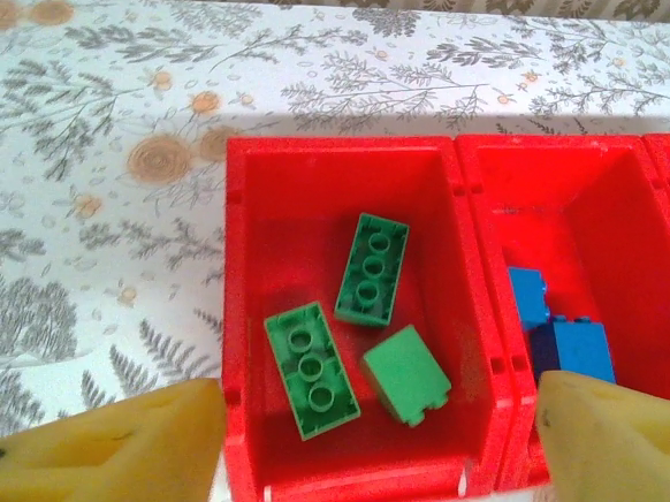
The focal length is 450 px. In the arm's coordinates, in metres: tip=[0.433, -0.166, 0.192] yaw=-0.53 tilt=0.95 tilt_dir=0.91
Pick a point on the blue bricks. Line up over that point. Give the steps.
Blue bricks: at (564, 348)
Spot straight below the gripper: (326, 440)
Error right in the image ≈ 0.130 m
Error up in the image ≈ 0.045 m
Image right, in the arm's axes = (cos(yaw), sin(yaw)) = (cos(-0.53), sin(-0.53)) = (0.863, -0.506)
Image up, in the arm's axes = (-sin(yaw), cos(yaw)) = (0.506, 0.863)
Move = error right · image right + error up · image up = 0.130 · (0.863, -0.506) + 0.045 · (0.506, 0.863) = (0.135, -0.027) m
New position = tip + move = (0.433, -0.166) + (0.135, -0.027) = (0.568, -0.193) m
Length of the move = √(0.135² + (-0.027)²) = 0.138 m
Already lined up (within 0.02 m)? 0.138 ≥ 0.02, so no
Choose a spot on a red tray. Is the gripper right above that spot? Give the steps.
Red tray: at (345, 147)
Spot straight below the gripper: (326, 440)
Error right in the image ≈ -0.001 m
Error up in the image ≈ 0.134 m
Image right, in the arm's axes = (cos(yaw), sin(yaw)) = (cos(-0.53), sin(-0.53)) = (0.863, -0.506)
Image up, in the arm's axes = (-sin(yaw), cos(yaw)) = (0.506, 0.863)
Move = error right · image right + error up · image up = -0.001 · (0.863, -0.506) + 0.134 · (0.506, 0.863) = (0.067, 0.116) m
New position = tip + move = (0.433, -0.166) + (0.067, 0.116) = (0.500, -0.050) m
Length of the move = √(0.067² + 0.116²) = 0.134 m
Lined up (within 0.02 m)? 0.134 ≥ 0.02, so no
